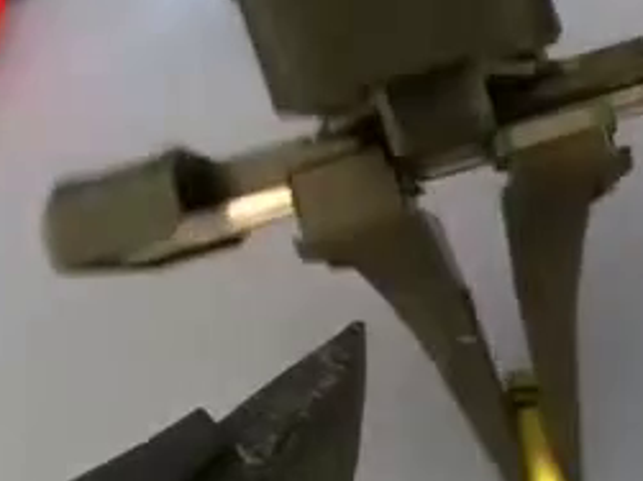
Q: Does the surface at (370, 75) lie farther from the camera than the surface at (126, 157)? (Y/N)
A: N
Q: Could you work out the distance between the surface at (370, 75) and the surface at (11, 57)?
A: about 45.2 cm
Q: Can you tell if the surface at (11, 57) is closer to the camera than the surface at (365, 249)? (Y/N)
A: N
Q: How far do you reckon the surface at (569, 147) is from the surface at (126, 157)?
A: about 28.1 cm
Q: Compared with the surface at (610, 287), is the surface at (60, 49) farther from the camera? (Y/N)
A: Y
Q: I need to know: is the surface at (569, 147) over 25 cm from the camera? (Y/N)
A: N
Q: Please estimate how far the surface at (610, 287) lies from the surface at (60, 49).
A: about 39.0 cm
